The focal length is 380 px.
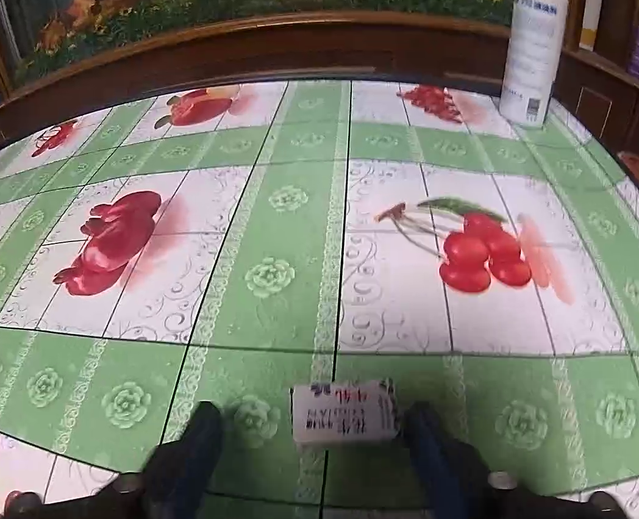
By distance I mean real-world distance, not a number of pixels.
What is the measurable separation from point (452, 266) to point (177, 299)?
12.6 cm

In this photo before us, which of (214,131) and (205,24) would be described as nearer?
(214,131)

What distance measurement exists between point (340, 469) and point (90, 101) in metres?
1.243

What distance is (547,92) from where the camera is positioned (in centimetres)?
25.4

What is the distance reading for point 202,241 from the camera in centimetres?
18.7

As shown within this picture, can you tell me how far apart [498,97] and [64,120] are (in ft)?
1.626

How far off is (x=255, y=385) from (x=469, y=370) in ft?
0.262

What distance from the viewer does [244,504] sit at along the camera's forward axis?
0.098 metres

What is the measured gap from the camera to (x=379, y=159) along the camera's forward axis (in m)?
0.232

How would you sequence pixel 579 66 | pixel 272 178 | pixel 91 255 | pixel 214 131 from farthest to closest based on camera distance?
pixel 579 66
pixel 214 131
pixel 272 178
pixel 91 255

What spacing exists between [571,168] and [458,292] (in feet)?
0.571

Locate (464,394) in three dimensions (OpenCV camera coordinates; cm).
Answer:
(5.3, 4.7, 12.1)

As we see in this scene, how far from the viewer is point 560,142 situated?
25.9cm

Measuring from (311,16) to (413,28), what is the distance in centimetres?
25.7

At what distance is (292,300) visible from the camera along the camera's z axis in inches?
6.12

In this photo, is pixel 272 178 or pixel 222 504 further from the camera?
pixel 272 178

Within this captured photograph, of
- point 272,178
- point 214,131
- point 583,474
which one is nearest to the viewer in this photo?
point 583,474

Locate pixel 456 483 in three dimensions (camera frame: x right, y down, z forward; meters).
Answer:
(0.031, 0.047, 0.067)

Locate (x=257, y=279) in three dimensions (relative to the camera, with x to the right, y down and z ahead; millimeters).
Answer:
(-28, 8, 165)

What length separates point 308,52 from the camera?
885mm

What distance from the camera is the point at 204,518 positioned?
0.311 ft

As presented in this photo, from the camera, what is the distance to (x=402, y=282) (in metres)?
0.159

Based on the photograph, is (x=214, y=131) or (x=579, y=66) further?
(x=579, y=66)
